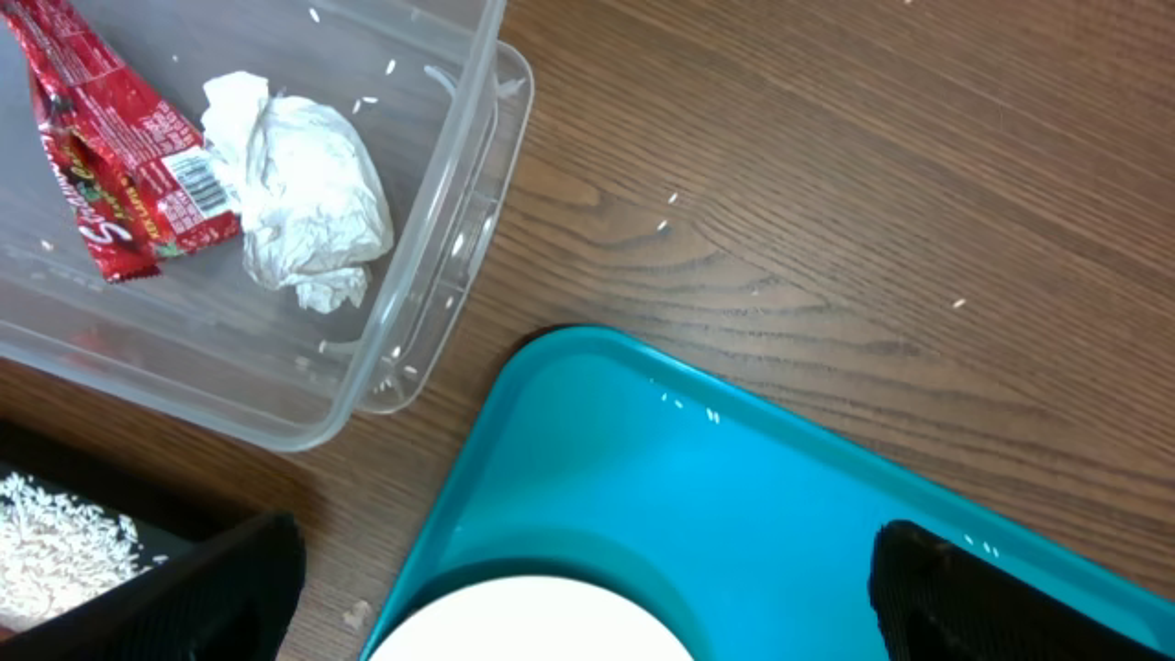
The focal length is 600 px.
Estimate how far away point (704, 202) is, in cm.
30.6
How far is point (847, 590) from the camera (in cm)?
31.4
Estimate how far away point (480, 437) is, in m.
0.299
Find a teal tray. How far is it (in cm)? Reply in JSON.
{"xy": [643, 483], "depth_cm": 30.6}
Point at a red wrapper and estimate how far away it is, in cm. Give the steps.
Location: (123, 145)
Edge pixels: (47, 151), (163, 100)
Size in pixels = sqrt((163 - 47)^2 + (151 - 100)^2) = 127 px
Physical size ≈ 5.1 cm
Depth = focal length * physical size / size in pixels = 600 * 5.1 / 127 = 24.1 cm
